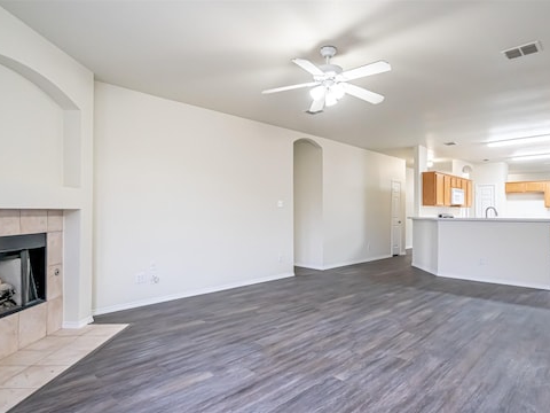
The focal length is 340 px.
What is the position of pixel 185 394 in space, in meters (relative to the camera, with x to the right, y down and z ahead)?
(-0.59, 1.24, 2.27)

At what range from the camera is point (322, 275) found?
20.2ft

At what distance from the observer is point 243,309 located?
163 inches

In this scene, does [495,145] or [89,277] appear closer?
[89,277]

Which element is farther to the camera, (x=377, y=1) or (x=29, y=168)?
(x=29, y=168)

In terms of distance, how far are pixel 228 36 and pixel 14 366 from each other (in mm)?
3077

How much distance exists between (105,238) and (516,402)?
412cm

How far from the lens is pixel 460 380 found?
7.64 feet

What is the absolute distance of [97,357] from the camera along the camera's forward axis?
9.37 ft

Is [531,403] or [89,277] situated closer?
[531,403]

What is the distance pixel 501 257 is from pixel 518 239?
40 cm

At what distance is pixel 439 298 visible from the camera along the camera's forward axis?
4.45 metres

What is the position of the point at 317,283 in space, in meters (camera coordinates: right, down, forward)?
(0.72, 1.27, 5.49)

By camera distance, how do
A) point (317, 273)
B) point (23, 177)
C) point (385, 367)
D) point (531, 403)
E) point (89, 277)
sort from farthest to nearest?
point (317, 273) → point (89, 277) → point (23, 177) → point (385, 367) → point (531, 403)

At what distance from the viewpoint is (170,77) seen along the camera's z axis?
3794 mm

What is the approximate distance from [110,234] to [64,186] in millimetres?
781

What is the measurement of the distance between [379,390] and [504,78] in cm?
340

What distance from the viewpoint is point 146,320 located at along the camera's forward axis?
12.3 feet

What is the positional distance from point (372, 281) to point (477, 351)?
110 inches

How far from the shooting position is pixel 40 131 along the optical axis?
3.25 meters

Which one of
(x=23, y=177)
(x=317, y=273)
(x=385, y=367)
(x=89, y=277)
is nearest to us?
(x=385, y=367)

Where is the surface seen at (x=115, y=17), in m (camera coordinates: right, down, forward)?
(-1.21, -1.43, 2.65)

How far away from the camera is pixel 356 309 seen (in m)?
4.06
